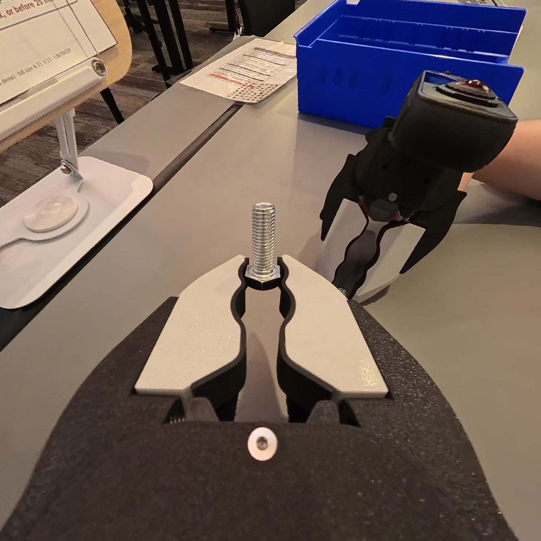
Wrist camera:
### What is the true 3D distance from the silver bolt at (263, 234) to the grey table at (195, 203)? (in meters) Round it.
My estimate is 0.25 meters.

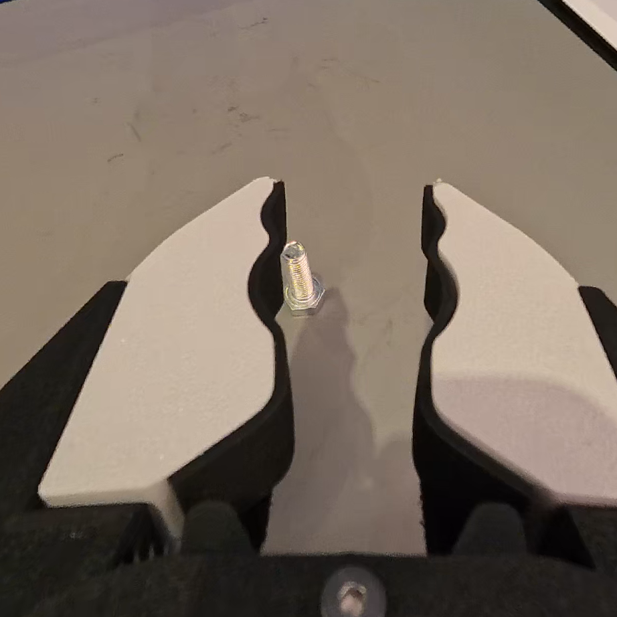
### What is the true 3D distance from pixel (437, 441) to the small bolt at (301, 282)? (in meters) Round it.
My estimate is 0.15 meters.

